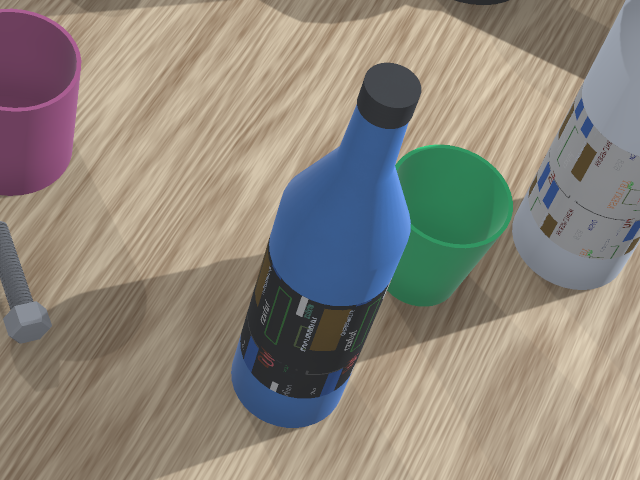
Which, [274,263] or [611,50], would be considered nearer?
[274,263]

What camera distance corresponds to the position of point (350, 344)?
919 mm

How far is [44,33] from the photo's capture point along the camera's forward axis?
3.409 feet

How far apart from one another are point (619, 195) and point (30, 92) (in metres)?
0.421

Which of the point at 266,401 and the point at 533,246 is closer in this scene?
the point at 266,401

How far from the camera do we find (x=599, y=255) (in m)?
1.068

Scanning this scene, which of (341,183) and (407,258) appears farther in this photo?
(407,258)

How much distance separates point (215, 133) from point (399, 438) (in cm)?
27.2

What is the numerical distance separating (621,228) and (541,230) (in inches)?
2.40

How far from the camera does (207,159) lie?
110.5cm

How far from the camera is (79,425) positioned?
0.965 metres

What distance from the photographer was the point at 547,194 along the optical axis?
1.057m

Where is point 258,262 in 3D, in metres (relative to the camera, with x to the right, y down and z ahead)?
(-0.043, 0.016, 1.063)

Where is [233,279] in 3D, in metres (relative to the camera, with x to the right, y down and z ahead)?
(-0.060, 0.027, 1.051)

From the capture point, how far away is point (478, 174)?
1.041m

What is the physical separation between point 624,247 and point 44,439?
0.419 m

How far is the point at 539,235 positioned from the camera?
108.1 cm
